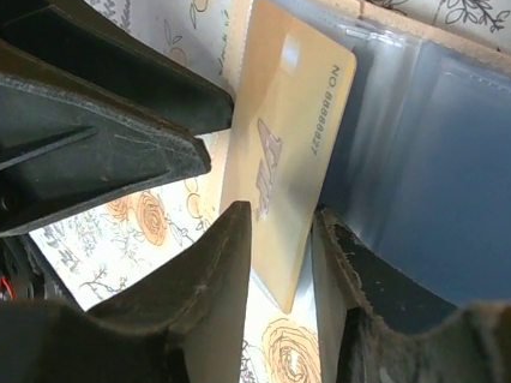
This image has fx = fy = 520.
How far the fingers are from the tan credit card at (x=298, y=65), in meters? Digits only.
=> 0.042
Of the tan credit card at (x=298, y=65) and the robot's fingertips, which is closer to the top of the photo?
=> the tan credit card at (x=298, y=65)
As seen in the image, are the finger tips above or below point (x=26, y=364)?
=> above
